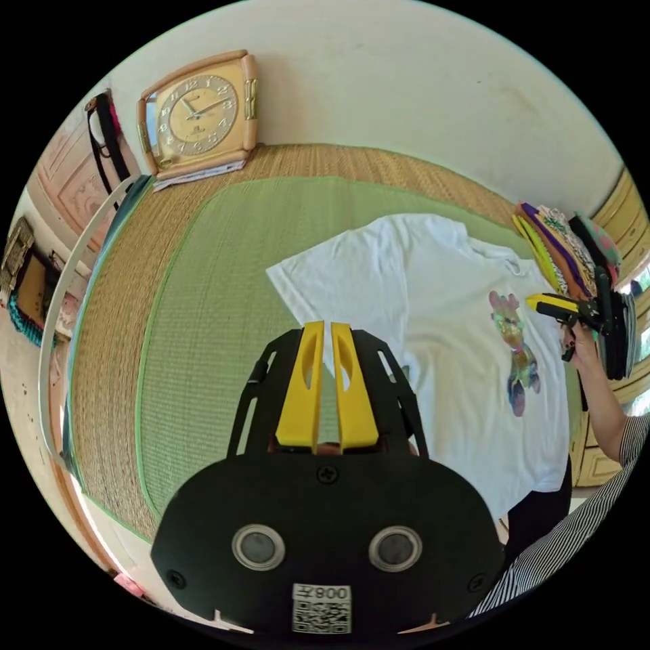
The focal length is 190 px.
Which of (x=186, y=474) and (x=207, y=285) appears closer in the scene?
(x=186, y=474)

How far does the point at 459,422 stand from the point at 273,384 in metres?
0.228

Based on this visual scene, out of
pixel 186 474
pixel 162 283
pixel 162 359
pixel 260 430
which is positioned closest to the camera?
pixel 260 430

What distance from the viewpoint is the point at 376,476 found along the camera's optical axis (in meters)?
0.045

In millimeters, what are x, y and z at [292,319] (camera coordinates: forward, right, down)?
(215, -39, -12)

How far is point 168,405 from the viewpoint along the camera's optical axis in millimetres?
167

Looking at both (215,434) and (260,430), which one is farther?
(215,434)

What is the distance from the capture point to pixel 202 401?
6.97 inches

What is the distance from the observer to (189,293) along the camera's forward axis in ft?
0.717

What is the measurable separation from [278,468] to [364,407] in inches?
1.55

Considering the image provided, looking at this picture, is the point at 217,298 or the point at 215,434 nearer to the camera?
the point at 215,434

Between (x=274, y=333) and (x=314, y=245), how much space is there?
0.139 m

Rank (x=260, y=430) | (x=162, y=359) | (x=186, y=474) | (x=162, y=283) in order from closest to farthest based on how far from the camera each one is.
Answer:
(x=260, y=430)
(x=186, y=474)
(x=162, y=359)
(x=162, y=283)

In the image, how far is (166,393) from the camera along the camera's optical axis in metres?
0.172

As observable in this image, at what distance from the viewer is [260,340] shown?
0.658 feet

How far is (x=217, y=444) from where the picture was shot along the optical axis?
15.6 cm

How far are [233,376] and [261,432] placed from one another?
0.149 meters

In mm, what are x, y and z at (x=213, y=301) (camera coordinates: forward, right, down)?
(214, -143, -36)

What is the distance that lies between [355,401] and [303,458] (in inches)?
1.23

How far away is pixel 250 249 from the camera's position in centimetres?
24.3

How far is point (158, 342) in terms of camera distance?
19.3 centimetres

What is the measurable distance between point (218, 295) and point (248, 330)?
6.8 cm

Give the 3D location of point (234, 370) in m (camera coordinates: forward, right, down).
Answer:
(0.190, -0.101, 0.043)
